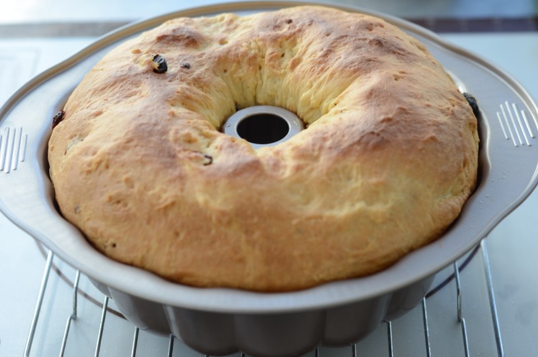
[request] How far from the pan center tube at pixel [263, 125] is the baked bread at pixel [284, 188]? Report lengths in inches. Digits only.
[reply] 3.3
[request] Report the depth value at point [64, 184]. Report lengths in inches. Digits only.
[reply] 17.6
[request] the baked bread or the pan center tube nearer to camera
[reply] baked bread
